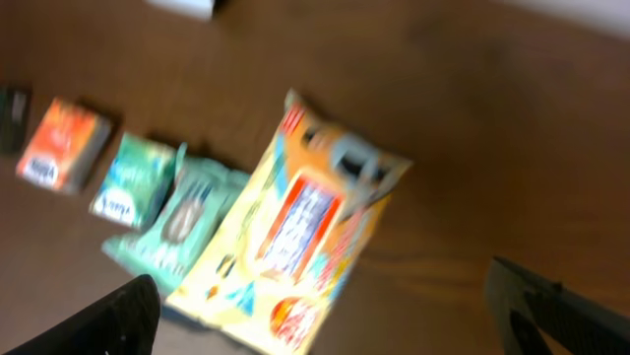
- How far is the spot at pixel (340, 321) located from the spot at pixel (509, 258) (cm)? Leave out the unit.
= 17.4
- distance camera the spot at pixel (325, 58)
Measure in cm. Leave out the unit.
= 34.1
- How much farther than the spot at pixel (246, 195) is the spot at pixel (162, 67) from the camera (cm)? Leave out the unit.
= 6.5
